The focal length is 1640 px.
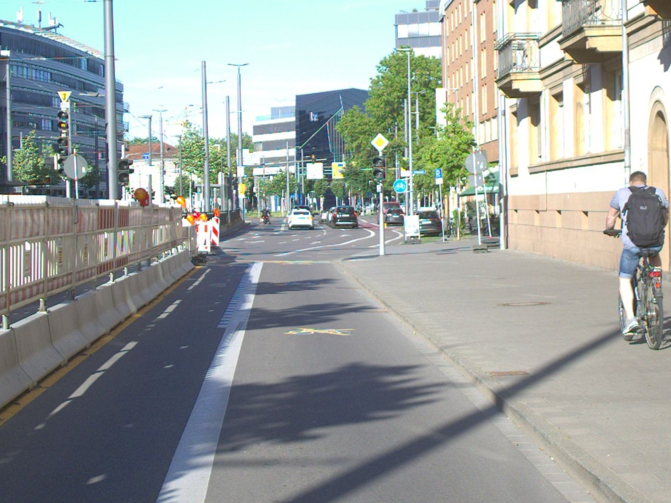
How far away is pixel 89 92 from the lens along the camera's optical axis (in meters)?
43.5

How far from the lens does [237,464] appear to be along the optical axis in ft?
32.9

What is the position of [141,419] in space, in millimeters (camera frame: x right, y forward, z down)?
(-1419, 12009, 1219)

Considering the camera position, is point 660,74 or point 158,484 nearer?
point 158,484

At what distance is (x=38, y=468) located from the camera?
970 centimetres

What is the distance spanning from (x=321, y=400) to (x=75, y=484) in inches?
166

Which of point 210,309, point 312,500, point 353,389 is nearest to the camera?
point 312,500

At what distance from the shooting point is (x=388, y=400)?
13.2 metres

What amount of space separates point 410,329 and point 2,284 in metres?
9.09

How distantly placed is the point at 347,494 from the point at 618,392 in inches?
176

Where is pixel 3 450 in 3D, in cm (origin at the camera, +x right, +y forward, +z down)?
(-211, 1038, 126)

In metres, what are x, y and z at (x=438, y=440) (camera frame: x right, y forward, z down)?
(0.70, 11.16, 1.27)

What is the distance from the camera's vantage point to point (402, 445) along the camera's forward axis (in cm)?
1085

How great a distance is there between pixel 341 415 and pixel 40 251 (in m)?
3.84

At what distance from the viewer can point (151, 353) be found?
17257 millimetres

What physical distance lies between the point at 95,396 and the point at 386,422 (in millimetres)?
2690

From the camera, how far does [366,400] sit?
43.5 feet

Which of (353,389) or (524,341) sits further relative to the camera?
(524,341)

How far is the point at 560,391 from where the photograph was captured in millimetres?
13187

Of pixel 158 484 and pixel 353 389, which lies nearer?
pixel 158 484

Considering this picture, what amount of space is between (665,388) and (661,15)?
56.5ft

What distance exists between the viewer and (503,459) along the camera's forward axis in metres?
10.3

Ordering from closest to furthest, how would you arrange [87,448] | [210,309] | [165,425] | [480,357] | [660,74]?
1. [87,448]
2. [165,425]
3. [480,357]
4. [210,309]
5. [660,74]
